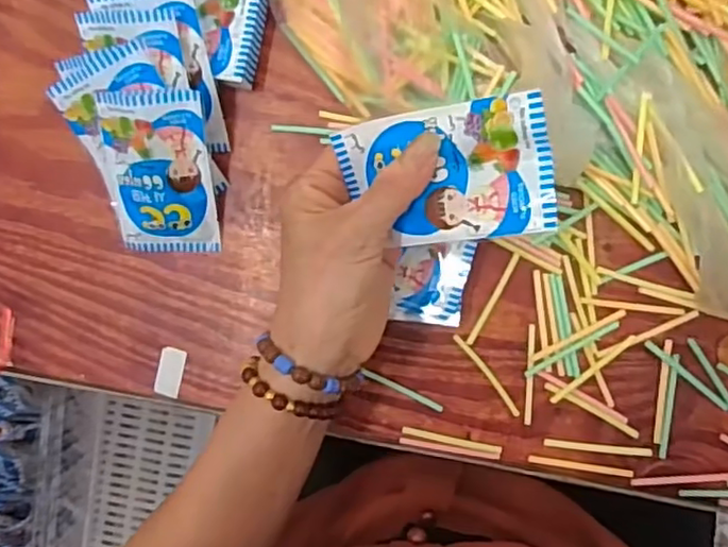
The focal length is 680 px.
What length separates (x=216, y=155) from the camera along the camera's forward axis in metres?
0.435

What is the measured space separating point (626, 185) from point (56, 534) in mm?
601

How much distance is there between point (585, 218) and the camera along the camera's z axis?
0.409m

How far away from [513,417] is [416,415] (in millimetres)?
61

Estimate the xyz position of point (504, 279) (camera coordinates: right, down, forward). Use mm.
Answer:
(87, 4, 420)

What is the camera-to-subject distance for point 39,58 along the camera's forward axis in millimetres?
456

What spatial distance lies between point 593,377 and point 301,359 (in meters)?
0.194

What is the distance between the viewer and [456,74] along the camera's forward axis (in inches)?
16.03

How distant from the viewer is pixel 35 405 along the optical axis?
55.2 centimetres

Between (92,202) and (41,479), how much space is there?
266 millimetres

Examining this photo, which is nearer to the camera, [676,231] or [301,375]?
[301,375]

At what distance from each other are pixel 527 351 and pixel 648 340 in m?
0.071

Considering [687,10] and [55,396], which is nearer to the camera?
[687,10]

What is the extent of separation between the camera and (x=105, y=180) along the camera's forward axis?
434 millimetres

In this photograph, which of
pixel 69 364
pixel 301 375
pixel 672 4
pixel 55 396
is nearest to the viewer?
pixel 301 375

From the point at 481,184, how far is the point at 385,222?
1.94 inches

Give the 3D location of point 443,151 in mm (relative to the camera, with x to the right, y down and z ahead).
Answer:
(38, -58, 320)

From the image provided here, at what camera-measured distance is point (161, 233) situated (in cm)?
44.0

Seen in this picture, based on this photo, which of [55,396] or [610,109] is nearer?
[610,109]

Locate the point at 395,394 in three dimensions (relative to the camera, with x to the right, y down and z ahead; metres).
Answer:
(0.020, 0.077, 0.432)

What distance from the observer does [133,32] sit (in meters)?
0.400

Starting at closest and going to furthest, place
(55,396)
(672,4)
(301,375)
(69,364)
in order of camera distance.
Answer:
(301,375)
(672,4)
(69,364)
(55,396)

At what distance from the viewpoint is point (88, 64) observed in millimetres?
408
